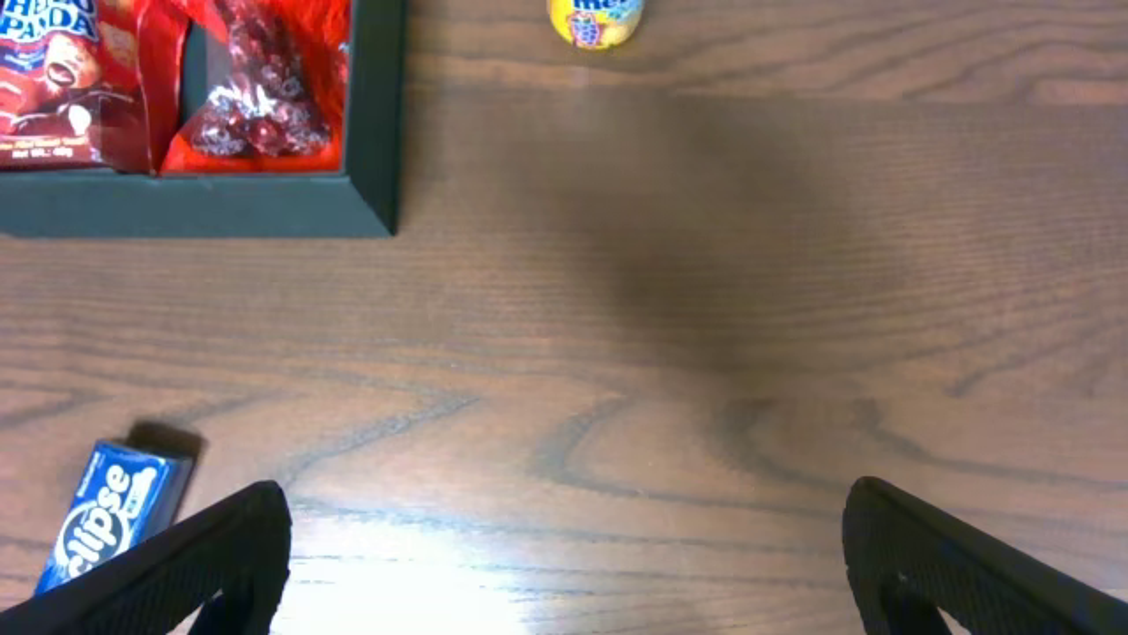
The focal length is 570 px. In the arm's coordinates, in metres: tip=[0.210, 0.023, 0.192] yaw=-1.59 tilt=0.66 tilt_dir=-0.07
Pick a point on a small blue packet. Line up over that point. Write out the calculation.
Small blue packet: at (131, 487)
Going straight down, the gripper lands at: (546, 474)
Gap right in the image ≈ -0.193 m
Gap up in the image ≈ -0.007 m
Image right, in the arm's axes = (cos(yaw), sin(yaw)) = (cos(-1.59), sin(-1.59)) = (-0.019, -1.000)
Image up, in the arm's axes = (-sin(yaw), cos(yaw)) = (1.000, -0.019)
Move = gap right * image right + gap up * image up = -0.193 * (-0.019, -1.000) + (-0.007) * (1.000, -0.019) = (-0.003, 0.193) m
New position = tip + move = (0.210, 0.023) + (-0.003, 0.193) = (0.207, 0.216) m
Distance to move = sqrt((-0.003)^2 + 0.193^2) = 0.193 m
Lined up already (within 0.02 m)? 0.193 >= 0.02, so no
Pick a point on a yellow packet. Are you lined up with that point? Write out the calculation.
Yellow packet: at (589, 34)
Going straight down, the gripper lands at: (546, 474)
Gap right in the image ≈ 0.022 m
Gap up in the image ≈ 0.245 m
Image right, in the arm's axes = (cos(yaw), sin(yaw)) = (cos(-1.59), sin(-1.59)) = (-0.019, -1.000)
Image up, in the arm's axes = (-sin(yaw), cos(yaw)) = (1.000, -0.019)
Move = gap right * image right + gap up * image up = 0.022 * (-0.019, -1.000) + 0.245 * (1.000, -0.019) = (0.245, -0.027) m
New position = tip + move = (0.210, 0.023) + (0.245, -0.027) = (0.455, -0.004) m
Distance to move = sqrt(0.245^2 + (-0.027)^2) = 0.246 m
Lined up (within 0.02 m)? 0.246 >= 0.02, so no
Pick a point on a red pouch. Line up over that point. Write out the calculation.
Red pouch: at (89, 94)
Going straight down, the gripper lands at: (546, 474)
Gap right in the image ≈ -0.220 m
Gap up in the image ≈ 0.176 m
Image right, in the arm's axes = (cos(yaw), sin(yaw)) = (cos(-1.59), sin(-1.59)) = (-0.019, -1.000)
Image up, in the arm's axes = (-sin(yaw), cos(yaw)) = (1.000, -0.019)
Move = gap right * image right + gap up * image up = -0.220 * (-0.019, -1.000) + 0.176 * (1.000, -0.019) = (0.180, 0.217) m
New position = tip + move = (0.210, 0.023) + (0.180, 0.217) = (0.390, 0.240) m
Distance to move = sqrt(0.180^2 + 0.217^2) = 0.282 m
Lined up already (within 0.02 m)? 0.282 >= 0.02, so no
